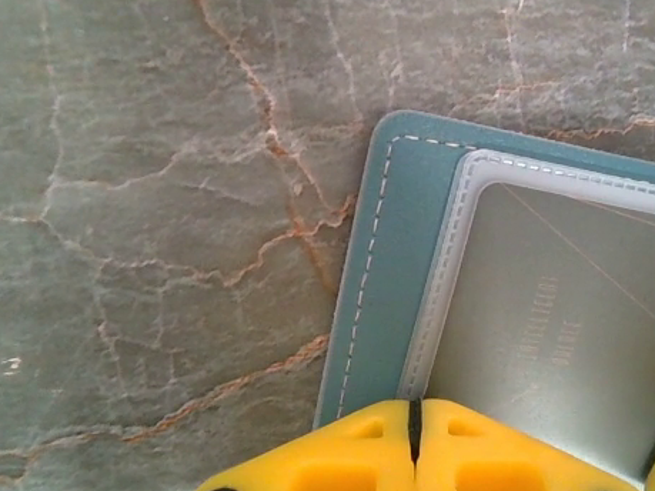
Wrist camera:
Q: What distance is the pale grey card @ column 585, row 320 from the camera at? Measure in centimetres. Roughly is fine.
A: 10 centimeters or so.
Q: From the hand camera, give the card holder @ column 378, row 264's vertical offset from the gripper centerline. Measure in centimetres. Roughly is fine.
A: Should be 3 centimeters up.
Q: Determine, in the wrist camera frame, whether the TCP must shift up or down to point straight at the pale grey card @ column 585, row 320.
A: That's a move up.
Q: If the end effector travels 2 centimeters straight along where it's pointed, does it stop short of the card holder @ column 378, row 264? Yes or no?
A: No
